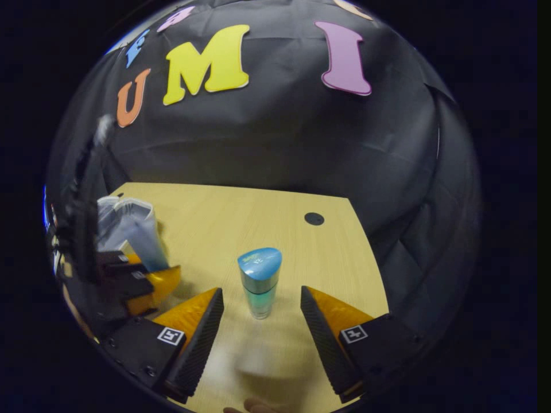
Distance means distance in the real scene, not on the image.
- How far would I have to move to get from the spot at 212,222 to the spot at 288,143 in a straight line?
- 0.377m
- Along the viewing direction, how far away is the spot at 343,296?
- 0.297m
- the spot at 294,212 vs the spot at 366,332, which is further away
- the spot at 294,212
